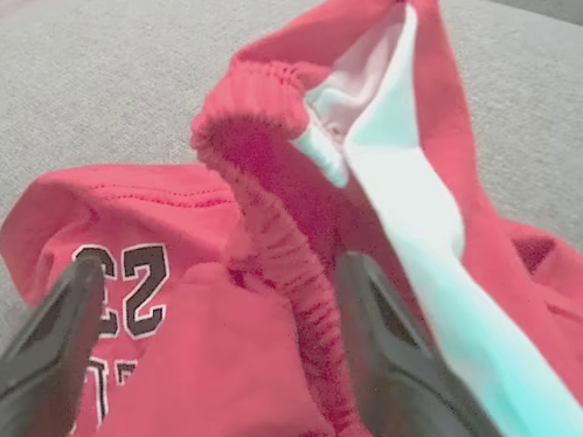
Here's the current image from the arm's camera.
Along the optical axis, the spot at pixel (180, 226) is offset behind the spot at pixel (324, 41) by 32 millimeters.
When the spot at pixel (82, 32) and the spot at pixel (2, 99) are compared by camera distance, the farther is the spot at pixel (82, 32).
distance from the spot at pixel (279, 101) to the spot at pixel (554, 214) is roughly 151 millimeters
